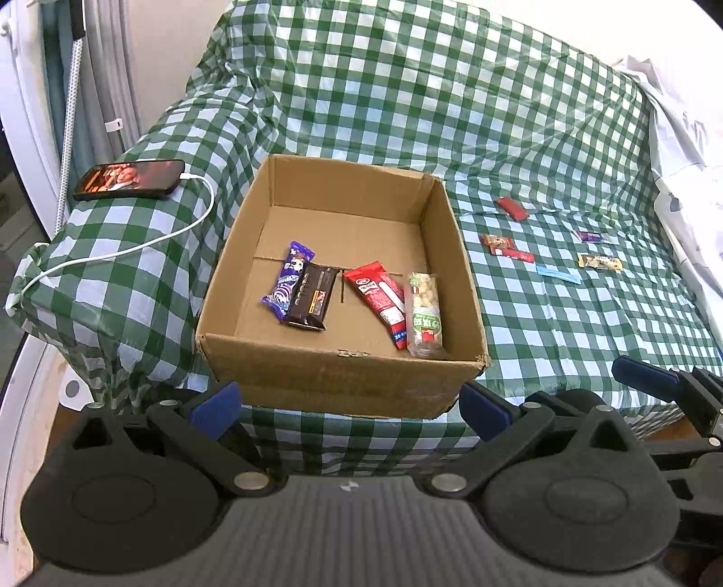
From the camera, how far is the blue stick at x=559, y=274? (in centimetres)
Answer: 56.8 centimetres
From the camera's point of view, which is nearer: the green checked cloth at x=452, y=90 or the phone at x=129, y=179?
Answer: the phone
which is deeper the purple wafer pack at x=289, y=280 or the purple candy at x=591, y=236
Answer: the purple candy
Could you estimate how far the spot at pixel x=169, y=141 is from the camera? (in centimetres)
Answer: 42.1 centimetres
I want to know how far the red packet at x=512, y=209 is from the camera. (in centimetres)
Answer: 67.2 centimetres
